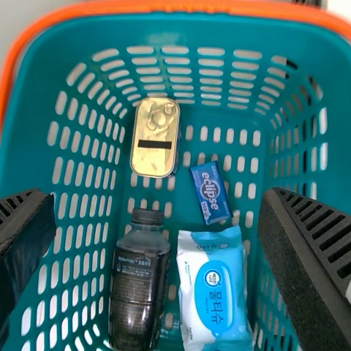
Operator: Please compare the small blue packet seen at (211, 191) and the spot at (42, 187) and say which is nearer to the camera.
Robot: The spot at (42, 187).
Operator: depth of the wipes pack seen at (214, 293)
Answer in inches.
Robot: 12.7 in.
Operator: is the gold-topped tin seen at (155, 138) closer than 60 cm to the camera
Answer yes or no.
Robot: Yes.
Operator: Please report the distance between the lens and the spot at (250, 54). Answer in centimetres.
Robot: 25.7 cm.
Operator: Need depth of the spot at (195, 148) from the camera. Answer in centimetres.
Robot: 39.5 cm.
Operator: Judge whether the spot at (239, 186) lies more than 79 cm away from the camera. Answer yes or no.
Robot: No.
